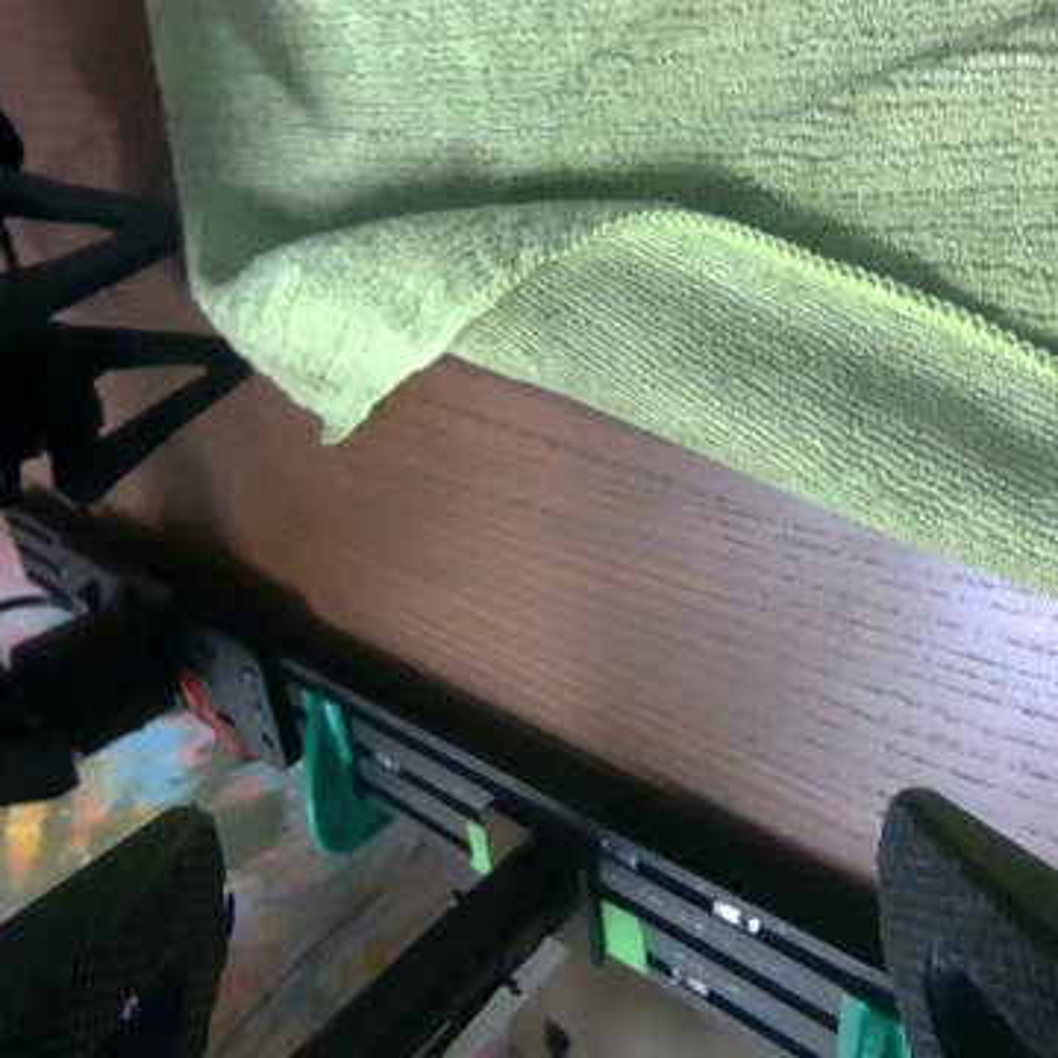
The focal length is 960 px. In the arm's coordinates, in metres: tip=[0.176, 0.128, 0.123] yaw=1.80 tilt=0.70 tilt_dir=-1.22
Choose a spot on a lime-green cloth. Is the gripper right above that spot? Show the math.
Lime-green cloth: pixel (771, 218)
Spot straight below the gripper: (958, 470)
Gap right in the image ≈ -0.053 m
Gap up in the image ≈ 0.035 m
Image right, in the arm's axes = (cos(yaw), sin(yaw)) = (cos(1.80), sin(1.80)) = (-0.227, 0.974)
Image up, in the arm's axes = (-sin(yaw), cos(yaw)) = (-0.974, -0.227)
Move = gap right × image right + gap up × image up = -0.053 × (-0.227, 0.974) + 0.035 × (-0.974, -0.227) = (-0.022, -0.060) m
Target = tip + move = (0.176, 0.128) + (-0.022, -0.060) = (0.154, 0.068) m
Distance to move = √((-0.022)² + (-0.060)²) = 0.064 m
Lined up (within 0.02 m)? 0.064 ≥ 0.02, so no
